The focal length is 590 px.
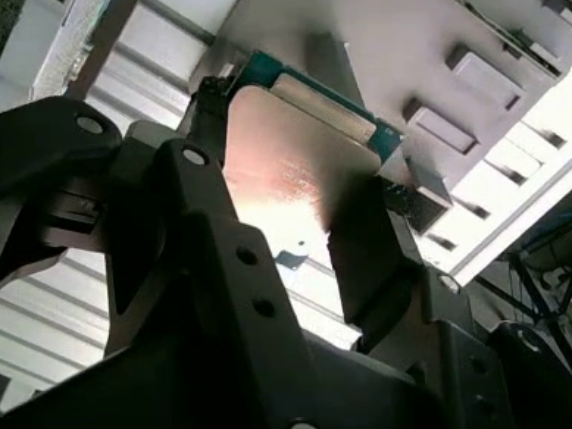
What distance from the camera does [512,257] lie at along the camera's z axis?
1460 millimetres

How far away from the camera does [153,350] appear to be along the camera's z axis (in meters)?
0.075

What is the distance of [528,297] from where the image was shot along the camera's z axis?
4.529 ft

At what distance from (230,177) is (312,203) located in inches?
0.91

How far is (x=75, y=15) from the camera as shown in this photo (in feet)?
0.807

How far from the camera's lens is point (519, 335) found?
11.5 cm

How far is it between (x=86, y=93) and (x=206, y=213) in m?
0.346

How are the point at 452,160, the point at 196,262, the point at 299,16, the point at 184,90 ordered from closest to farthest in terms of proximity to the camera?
the point at 196,262
the point at 299,16
the point at 184,90
the point at 452,160

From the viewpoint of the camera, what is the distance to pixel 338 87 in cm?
33.2

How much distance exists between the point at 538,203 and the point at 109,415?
0.483 metres

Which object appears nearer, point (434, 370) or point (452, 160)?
point (434, 370)

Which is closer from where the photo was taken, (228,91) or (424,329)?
(424,329)

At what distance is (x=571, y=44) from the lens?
406mm

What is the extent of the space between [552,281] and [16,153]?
1670 mm

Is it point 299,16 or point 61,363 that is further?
point 61,363

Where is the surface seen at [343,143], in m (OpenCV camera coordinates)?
(0.014, -0.018, 0.145)

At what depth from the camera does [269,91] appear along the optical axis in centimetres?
13.7

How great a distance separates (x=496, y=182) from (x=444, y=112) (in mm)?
86

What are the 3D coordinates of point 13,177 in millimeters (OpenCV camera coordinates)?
(-40, -6, 84)

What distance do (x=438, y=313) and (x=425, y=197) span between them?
1.175ft

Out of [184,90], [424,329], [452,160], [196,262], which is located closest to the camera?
[196,262]

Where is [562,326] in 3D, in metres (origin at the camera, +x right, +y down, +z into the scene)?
(0.567, 0.231, 1.237)

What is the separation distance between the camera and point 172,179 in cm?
10.1
